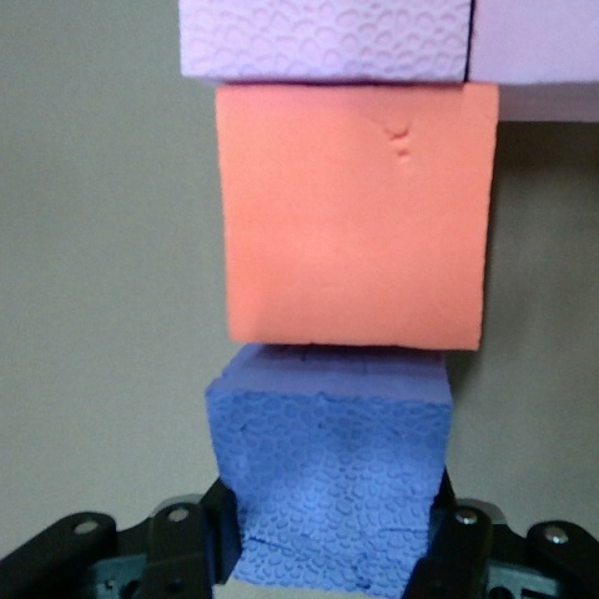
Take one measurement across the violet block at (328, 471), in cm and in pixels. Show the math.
Real size ≈ 5.7 cm
Edges: (218, 467), (443, 476)
Apparent size = √((443 − 218)² + (476 − 467)²) = 225 px
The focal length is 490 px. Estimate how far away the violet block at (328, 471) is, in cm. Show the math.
Depth = focal length × real size ÷ apparent size = 490 × 5.7 ÷ 225 = 12.4 cm
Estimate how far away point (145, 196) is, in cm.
17.2
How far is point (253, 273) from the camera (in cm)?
11.3
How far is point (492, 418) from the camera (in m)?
0.179
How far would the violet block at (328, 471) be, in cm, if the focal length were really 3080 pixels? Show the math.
Depth = focal length × real size ÷ apparent size = 3080 × 5.7 ÷ 225 = 78.0 cm
